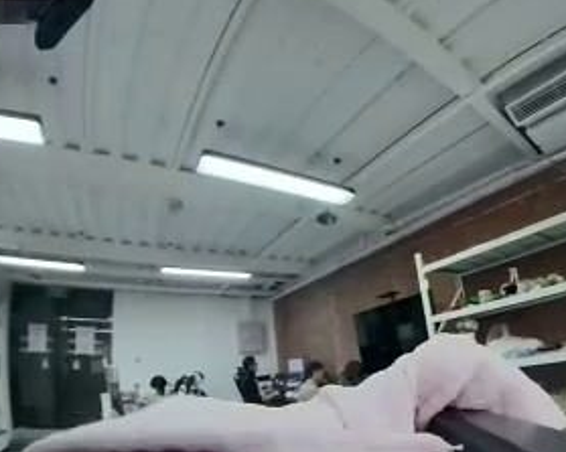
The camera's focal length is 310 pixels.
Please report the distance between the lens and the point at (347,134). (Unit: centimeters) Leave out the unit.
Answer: 263
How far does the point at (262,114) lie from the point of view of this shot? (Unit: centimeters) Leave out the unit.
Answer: 245
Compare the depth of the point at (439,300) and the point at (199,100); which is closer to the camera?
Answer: point at (199,100)
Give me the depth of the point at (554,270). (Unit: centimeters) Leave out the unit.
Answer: 189
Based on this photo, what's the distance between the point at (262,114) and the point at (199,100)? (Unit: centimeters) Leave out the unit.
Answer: 48
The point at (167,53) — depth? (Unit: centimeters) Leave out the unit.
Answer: 193
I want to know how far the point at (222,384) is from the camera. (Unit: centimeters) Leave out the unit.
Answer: 608
